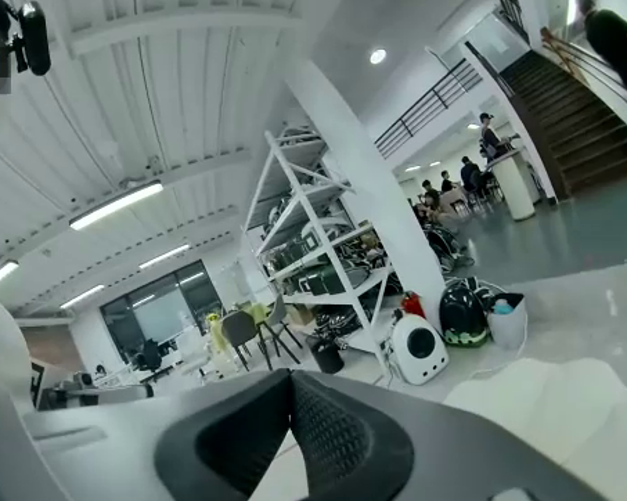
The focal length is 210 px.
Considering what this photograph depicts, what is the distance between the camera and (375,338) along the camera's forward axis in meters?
1.378

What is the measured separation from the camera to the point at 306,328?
2550 millimetres

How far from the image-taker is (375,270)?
179.7cm

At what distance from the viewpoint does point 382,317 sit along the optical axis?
1673mm

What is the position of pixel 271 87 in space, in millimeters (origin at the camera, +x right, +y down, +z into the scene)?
(-384, -1634, 1773)

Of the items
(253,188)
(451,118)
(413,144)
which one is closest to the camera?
(253,188)

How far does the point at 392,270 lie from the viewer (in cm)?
158.4

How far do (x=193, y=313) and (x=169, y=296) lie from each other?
30.15 inches

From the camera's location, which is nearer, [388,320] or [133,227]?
[388,320]

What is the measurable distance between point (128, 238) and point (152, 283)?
2.086 metres

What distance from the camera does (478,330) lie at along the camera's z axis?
1030 mm

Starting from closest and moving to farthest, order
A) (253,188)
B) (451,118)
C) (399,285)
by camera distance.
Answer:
(399,285) < (253,188) < (451,118)

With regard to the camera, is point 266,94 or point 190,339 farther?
point 190,339

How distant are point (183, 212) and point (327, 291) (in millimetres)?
3071

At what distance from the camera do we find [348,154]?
1.515m

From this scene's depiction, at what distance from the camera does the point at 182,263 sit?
481.6cm

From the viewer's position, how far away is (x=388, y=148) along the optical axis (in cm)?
643.0

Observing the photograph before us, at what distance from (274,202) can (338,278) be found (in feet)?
4.256

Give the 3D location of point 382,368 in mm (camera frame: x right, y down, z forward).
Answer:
(518, 853, 1353)

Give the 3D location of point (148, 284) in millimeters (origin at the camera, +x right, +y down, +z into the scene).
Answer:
(-4239, 835, 4386)

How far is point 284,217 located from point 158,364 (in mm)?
5011

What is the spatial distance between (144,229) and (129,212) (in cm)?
69.1

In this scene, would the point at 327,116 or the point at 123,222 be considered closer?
the point at 327,116
